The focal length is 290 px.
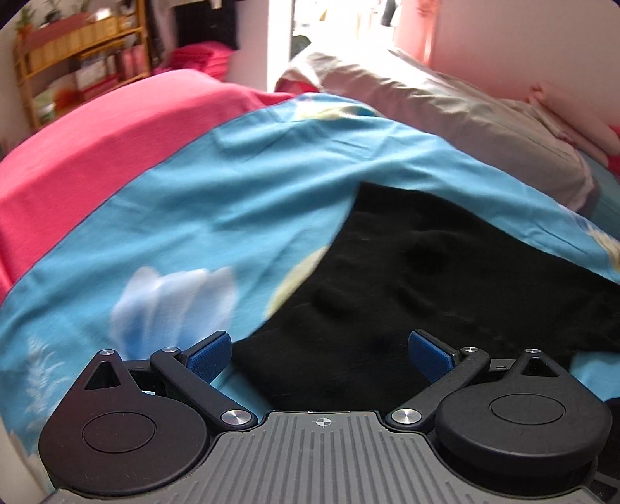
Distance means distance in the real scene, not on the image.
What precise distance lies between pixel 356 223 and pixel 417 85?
76.8cm

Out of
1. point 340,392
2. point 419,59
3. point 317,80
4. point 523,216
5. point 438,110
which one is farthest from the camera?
point 419,59

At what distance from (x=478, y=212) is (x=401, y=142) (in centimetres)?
16.4

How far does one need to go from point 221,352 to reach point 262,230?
17.9 cm

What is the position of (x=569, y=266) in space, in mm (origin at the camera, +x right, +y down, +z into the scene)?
(330, 7, 278)

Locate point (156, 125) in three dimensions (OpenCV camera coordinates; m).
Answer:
(-0.206, -0.171, 0.290)

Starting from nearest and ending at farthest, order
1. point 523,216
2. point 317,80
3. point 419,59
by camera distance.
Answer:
point 523,216 < point 317,80 < point 419,59

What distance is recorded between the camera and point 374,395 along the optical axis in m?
0.168

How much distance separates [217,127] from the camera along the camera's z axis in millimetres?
338

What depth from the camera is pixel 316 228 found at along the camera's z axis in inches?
11.39

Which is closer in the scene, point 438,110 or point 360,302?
point 360,302

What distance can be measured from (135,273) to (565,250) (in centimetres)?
52.6

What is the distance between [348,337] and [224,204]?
0.194m

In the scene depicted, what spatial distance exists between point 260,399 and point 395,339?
10.2 centimetres

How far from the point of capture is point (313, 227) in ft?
0.950

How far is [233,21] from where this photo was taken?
127.7cm

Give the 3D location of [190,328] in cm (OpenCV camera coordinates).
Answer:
(-9.8, 5.0, 19.6)

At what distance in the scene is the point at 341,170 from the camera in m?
0.339

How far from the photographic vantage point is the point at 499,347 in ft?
0.694

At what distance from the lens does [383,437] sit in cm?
5.5

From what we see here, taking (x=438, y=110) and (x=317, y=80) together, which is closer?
(x=438, y=110)

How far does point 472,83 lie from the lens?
1056 millimetres

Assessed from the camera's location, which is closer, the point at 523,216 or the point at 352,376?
the point at 352,376
